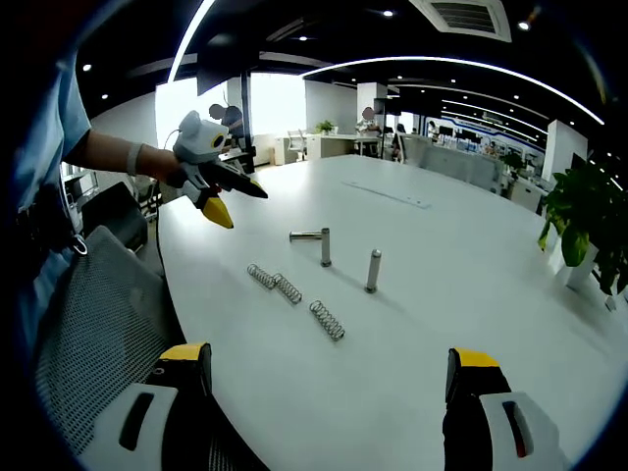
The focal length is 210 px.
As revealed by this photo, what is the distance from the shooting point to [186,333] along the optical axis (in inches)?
7.84

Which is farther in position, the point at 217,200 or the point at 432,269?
the point at 432,269

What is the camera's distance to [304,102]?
4.200 metres

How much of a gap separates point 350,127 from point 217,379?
20.119 ft

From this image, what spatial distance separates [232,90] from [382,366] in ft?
15.974

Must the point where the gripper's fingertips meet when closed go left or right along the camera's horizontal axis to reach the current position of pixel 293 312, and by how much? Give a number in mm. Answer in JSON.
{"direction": "left", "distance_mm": 38}

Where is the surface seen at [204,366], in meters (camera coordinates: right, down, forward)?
(-0.058, 0.058, 0.078)

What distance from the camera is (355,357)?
0.186 metres

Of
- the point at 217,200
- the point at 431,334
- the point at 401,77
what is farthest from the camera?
the point at 401,77

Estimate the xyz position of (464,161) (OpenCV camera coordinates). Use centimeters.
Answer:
(75.4, -46.2, 84.6)

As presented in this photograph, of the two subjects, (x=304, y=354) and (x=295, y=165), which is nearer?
(x=304, y=354)

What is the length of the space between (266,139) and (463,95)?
5.368 meters

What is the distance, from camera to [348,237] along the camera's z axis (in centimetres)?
37.6

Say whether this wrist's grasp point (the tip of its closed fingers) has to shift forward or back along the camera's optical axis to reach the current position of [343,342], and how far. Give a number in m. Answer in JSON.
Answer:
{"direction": "forward", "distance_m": 0.076}

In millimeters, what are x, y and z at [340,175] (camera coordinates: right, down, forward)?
(68, -282, 767)

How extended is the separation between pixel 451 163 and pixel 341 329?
112.1 centimetres

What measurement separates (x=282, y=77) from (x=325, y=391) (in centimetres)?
542.1

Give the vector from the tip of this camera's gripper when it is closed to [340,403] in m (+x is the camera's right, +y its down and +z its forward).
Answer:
(0.012, 0.075, 0.020)

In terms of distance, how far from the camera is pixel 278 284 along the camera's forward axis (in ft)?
0.899

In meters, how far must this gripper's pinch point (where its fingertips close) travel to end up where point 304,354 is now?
0.082

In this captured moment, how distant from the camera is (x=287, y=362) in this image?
182mm

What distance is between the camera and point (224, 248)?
0.354 metres

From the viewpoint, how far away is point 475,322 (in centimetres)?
20.3

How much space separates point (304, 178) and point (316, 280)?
1.785 ft

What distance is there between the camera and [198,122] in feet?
0.724

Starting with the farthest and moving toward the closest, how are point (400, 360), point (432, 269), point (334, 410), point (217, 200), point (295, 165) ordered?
1. point (295, 165)
2. point (432, 269)
3. point (217, 200)
4. point (400, 360)
5. point (334, 410)

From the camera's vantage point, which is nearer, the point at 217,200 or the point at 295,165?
the point at 217,200
